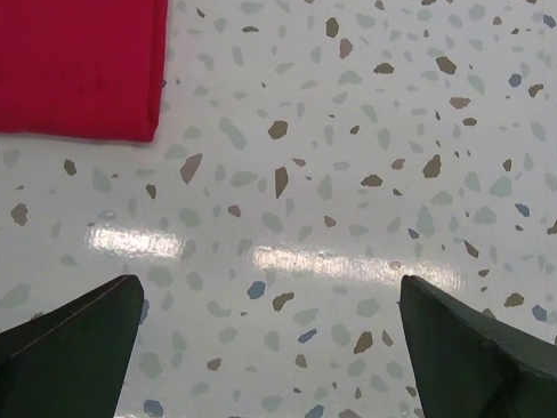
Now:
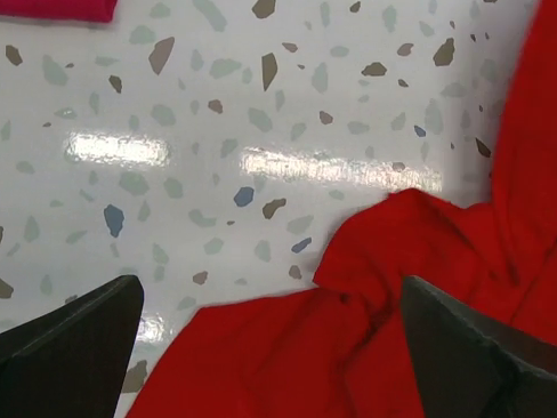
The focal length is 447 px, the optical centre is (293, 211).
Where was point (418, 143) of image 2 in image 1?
[412, 244]
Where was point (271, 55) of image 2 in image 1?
[283, 168]
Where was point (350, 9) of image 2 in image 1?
[350, 131]
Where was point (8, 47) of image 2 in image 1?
[66, 161]
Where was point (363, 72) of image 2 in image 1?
[362, 183]
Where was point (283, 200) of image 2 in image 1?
[291, 294]
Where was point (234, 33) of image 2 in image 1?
[252, 151]
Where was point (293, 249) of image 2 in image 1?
[300, 339]
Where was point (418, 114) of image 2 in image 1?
[411, 219]
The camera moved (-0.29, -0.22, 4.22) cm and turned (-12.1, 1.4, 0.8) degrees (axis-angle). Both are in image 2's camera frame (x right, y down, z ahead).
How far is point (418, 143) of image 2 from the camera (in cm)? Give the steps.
Same point in image 1: (412, 244)
Lens distortion: small
Corrected for the turn = (412, 244) rotated by (12.1, -1.4, -0.8) degrees = (401, 148)
Shift in x = 401 - 418 = -17 px
Pixels from centre = 401 - 293 = 108 px
Depth = (focal length × move right - pixels from centre × move ahead) / shift = (447 × (-0.29) - 108 × 4.22) / (-17) = (-129.63 - 455.76) / (-17) = -585.39 / (-17) = 34.4 cm
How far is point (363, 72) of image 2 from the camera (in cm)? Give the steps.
Same point in image 1: (362, 183)
Lens distortion: small
Corrected for the turn = (362, 183) rotated by (12.1, -1.4, -0.8) degrees = (352, 85)
Shift in y = 85 - 72 = 13 px
Pixels from centre = 85 - 211 = -126 px
Depth = (focal length × move down - pixels from centre × move ahead) / shift = (447 × (-0.22) - (-126) × 4.22) / 13 = (-98.34 - (-531.72)) / 13 = 433.38 / 13 = 33.3 cm
